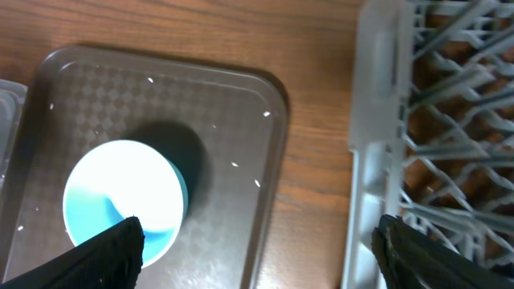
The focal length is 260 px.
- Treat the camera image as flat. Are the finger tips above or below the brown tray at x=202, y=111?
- Below.
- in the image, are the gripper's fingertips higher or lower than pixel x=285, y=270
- Higher.
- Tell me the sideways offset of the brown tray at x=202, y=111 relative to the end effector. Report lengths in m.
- Left: 0.058 m.
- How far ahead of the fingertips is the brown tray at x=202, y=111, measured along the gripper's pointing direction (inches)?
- 8.0 in.
